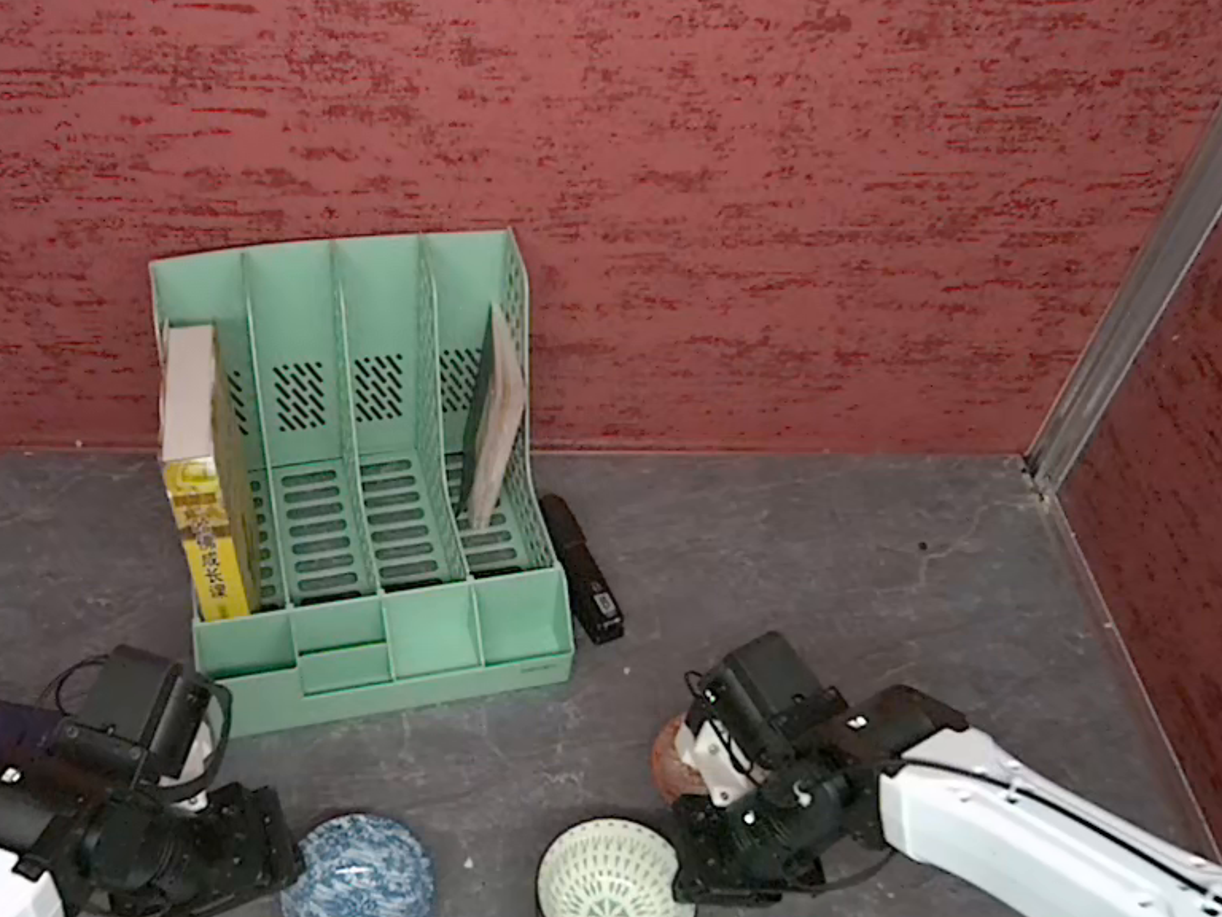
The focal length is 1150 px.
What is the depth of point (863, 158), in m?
0.994
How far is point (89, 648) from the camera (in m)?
1.078
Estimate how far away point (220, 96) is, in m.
0.955
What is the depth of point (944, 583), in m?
1.135
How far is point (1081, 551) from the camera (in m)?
1.223
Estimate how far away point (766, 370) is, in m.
1.191
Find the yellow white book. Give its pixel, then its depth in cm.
(188, 355), 93.3 cm
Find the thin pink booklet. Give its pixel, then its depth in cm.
(508, 381), 104.0 cm
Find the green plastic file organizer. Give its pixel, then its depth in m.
(377, 440), 1.224 m
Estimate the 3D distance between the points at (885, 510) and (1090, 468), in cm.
22.9
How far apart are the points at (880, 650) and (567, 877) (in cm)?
41.4
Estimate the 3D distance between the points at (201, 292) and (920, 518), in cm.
75.4
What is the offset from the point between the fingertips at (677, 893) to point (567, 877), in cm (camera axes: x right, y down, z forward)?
-7.9, -0.6, 2.3
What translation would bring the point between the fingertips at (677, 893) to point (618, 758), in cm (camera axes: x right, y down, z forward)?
-2.1, -7.4, 15.4
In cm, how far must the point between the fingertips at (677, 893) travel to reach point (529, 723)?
23.0
